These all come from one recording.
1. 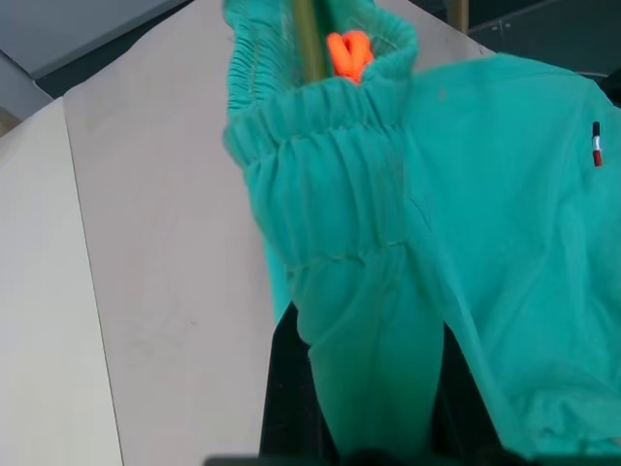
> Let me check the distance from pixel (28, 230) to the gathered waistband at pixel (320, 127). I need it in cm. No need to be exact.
46 cm
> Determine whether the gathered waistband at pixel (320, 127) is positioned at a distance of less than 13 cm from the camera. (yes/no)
Yes
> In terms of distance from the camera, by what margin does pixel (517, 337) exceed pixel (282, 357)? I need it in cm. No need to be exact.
12 cm
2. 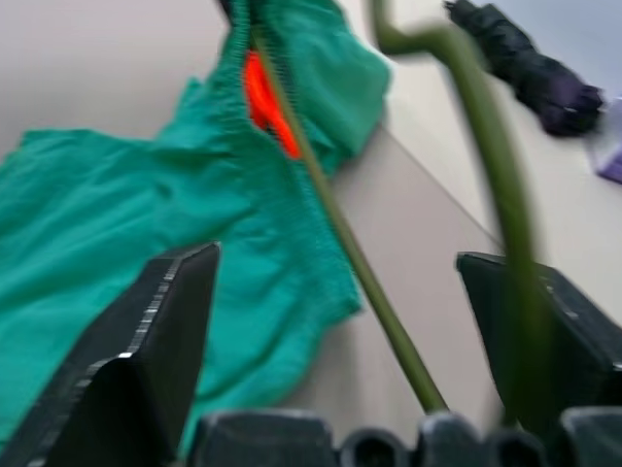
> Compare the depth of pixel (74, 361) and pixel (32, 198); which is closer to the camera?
Pixel (74, 361)
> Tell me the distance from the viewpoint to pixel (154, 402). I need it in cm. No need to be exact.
6 cm
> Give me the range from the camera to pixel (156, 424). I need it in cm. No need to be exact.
6 cm
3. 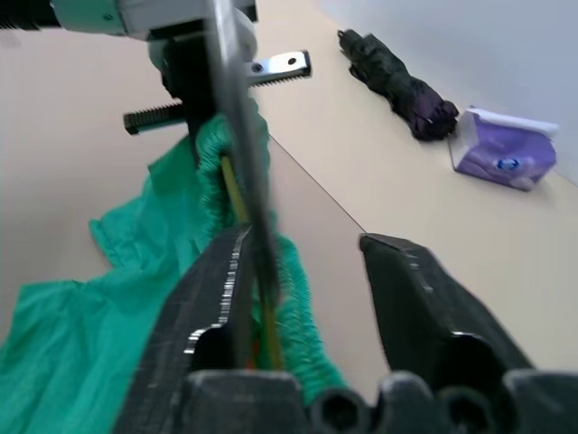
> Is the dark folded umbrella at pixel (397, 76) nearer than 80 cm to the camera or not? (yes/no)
Yes
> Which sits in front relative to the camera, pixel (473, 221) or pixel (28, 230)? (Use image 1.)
Pixel (473, 221)
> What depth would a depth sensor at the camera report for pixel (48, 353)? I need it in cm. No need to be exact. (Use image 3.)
25 cm
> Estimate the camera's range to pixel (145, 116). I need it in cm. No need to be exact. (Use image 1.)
43 cm
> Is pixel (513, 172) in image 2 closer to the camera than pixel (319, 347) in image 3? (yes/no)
Yes
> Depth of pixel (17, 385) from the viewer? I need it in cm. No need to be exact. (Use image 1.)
32 cm
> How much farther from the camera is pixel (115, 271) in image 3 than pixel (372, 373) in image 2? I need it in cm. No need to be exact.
5 cm
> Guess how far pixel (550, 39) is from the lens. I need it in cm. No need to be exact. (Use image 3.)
52 cm
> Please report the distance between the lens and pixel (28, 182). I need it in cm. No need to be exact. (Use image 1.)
46 cm
